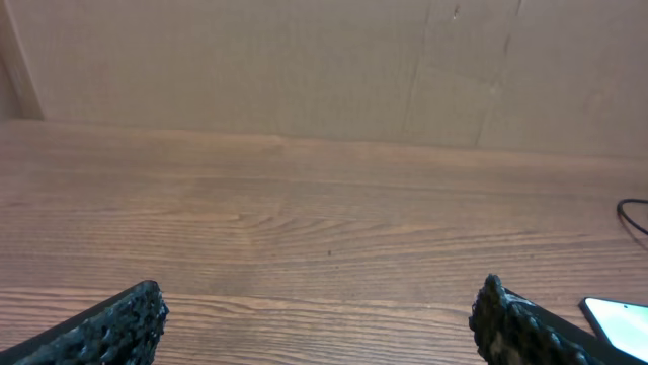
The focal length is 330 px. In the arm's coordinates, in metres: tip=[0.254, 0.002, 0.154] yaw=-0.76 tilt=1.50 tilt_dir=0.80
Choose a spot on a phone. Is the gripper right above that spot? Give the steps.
Phone: at (618, 318)
Going straight down, the gripper lands: below the image
Offset right in the image ≈ 0.280 m
Offset up in the image ≈ 0.128 m
Image right, in the arm's axes = (cos(yaw), sin(yaw)) = (cos(-0.76), sin(-0.76)) = (0.725, -0.689)
Image up, in the arm's axes = (-sin(yaw), cos(yaw)) = (0.689, 0.725)
Move = offset right * image right + offset up * image up = 0.280 * (0.725, -0.689) + 0.128 * (0.689, 0.725) = (0.291, -0.100) m
Target = tip + move = (0.254, 0.002) + (0.291, -0.100) = (0.545, -0.098) m
Distance to move = sqrt(0.291^2 + (-0.100)^2) = 0.308 m
Lined up (within 0.02 m)? 0.308 >= 0.02, so no
